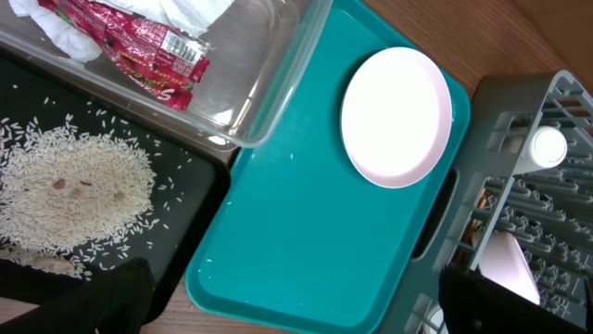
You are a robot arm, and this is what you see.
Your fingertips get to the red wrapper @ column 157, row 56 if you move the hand 0.127 m left, 0.044 m up and 0.216 m forward.
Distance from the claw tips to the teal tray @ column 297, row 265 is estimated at 0.319 m.
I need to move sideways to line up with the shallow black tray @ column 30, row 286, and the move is 0.257 m left.
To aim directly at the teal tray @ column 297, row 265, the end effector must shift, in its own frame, down.
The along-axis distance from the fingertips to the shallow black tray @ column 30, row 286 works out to 0.136 m.
